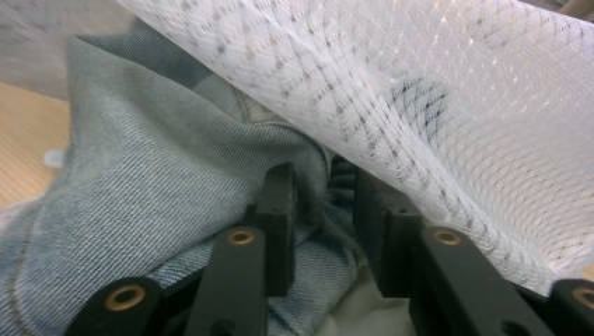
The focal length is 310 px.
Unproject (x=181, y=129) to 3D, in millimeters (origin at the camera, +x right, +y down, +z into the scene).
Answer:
(-34, -11, 90)

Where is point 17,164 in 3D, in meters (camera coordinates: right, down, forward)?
(-0.152, -0.002, 0.164)

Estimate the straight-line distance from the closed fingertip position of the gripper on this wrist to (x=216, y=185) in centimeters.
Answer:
4.2

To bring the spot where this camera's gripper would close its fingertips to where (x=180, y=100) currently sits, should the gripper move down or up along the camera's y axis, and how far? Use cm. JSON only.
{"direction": "up", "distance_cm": 2.7}

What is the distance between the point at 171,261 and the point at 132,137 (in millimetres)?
36

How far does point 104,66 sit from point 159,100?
22mm

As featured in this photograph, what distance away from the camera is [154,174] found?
0.080 metres

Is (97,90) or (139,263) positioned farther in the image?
(97,90)

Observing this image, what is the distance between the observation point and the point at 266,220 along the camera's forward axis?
0.070 meters

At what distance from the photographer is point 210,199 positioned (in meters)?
0.082

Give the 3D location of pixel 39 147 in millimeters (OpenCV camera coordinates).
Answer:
(-144, -11, 170)

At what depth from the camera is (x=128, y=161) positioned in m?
0.080

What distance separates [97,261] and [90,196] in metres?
0.016

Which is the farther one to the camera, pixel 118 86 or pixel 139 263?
pixel 118 86

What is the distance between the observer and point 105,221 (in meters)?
0.072

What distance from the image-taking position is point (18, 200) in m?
0.157

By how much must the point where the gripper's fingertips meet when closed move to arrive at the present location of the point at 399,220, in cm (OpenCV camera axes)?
(1.6, 0.6, -4.0)

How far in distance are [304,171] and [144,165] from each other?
0.046 m

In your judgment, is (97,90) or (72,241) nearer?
(72,241)

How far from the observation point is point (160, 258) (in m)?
0.074

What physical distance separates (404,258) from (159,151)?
70 millimetres

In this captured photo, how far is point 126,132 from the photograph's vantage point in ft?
0.279

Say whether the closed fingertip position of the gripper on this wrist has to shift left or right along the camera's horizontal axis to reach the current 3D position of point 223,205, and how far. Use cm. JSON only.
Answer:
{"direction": "left", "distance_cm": 2.9}

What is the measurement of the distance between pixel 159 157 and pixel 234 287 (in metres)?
0.049

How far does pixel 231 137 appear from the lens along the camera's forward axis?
9.1cm
